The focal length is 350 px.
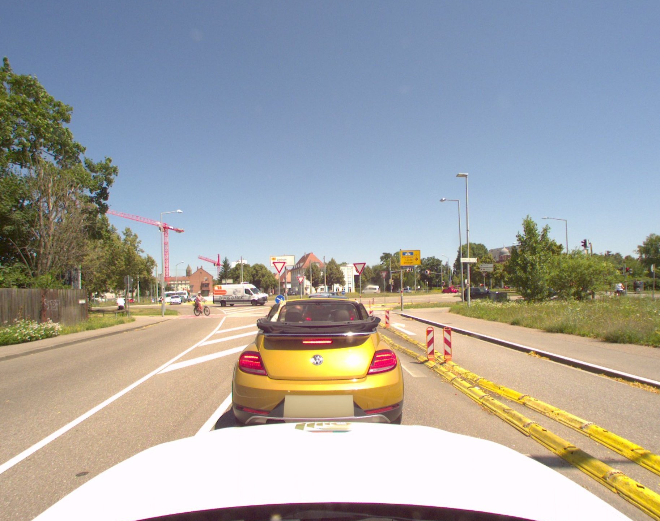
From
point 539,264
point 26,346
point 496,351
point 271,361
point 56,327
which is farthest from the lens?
point 539,264

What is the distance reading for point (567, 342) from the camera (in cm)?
885

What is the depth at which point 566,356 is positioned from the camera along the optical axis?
7.28 m

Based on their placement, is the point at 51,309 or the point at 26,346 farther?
the point at 51,309

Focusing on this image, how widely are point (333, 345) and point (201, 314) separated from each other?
26037mm

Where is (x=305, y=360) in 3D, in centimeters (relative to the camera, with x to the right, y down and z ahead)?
(-24, 96, 331)

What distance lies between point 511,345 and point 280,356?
793cm

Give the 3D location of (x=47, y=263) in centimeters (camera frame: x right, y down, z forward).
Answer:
(-1397, 19, 1688)

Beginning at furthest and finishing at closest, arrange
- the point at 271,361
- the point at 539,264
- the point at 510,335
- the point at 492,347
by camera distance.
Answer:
1. the point at 539,264
2. the point at 510,335
3. the point at 492,347
4. the point at 271,361

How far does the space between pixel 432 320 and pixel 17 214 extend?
65.8 ft

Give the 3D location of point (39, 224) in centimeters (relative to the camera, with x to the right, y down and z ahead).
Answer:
(-1392, -168, 1653)

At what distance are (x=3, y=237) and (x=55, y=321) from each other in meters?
5.09

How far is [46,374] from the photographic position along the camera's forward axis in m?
7.14

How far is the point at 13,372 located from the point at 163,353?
10.1ft

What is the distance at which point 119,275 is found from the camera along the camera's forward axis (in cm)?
3533

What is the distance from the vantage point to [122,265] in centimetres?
3423

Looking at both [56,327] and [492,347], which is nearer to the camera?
[492,347]

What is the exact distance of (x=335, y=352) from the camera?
3.37 meters

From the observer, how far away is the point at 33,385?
6120 mm

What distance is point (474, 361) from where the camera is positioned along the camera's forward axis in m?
7.43

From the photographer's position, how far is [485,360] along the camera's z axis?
24.5ft

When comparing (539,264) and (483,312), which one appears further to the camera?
(539,264)

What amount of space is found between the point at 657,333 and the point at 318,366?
29.8 ft
